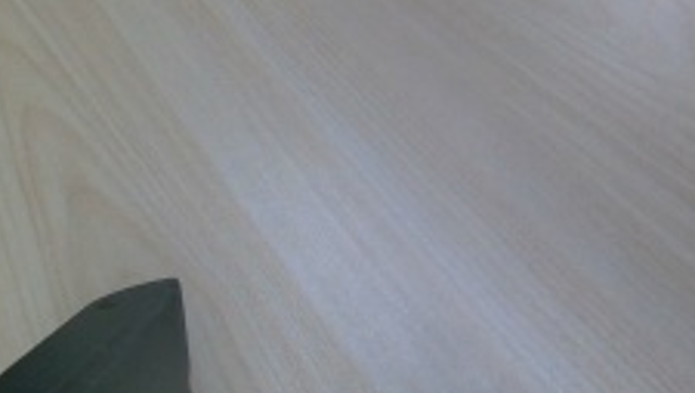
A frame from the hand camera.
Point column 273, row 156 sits 19.9 centimetres from the camera.
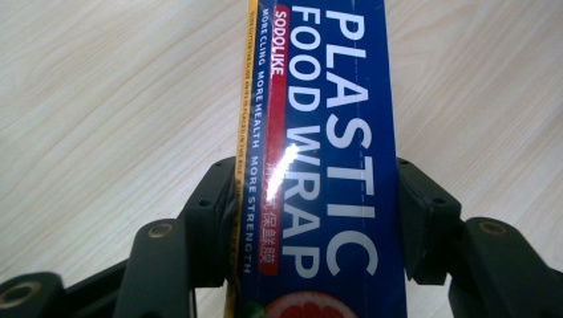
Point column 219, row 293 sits 18.8 centimetres from the camera.
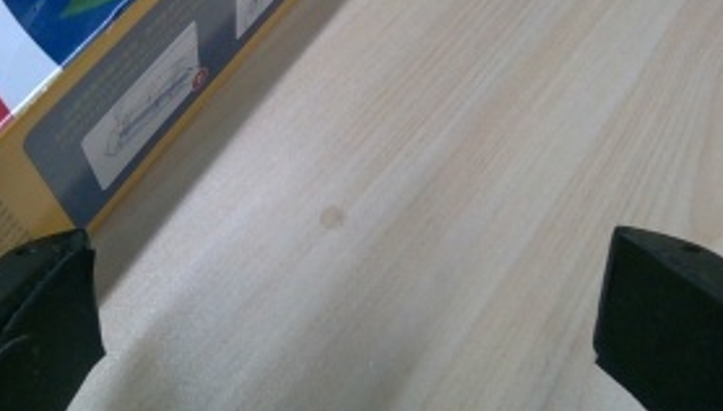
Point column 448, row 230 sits 14.8 centimetres from the camera.
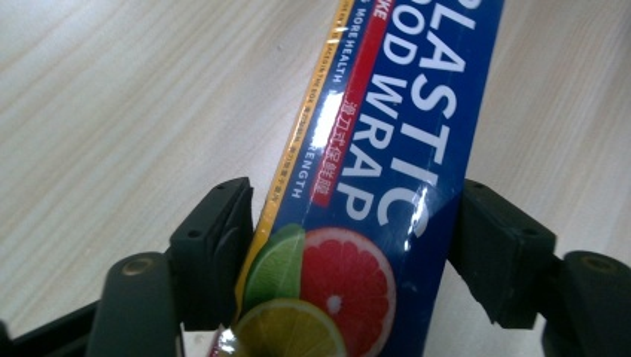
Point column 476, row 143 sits 14.6 centimetres from the camera.
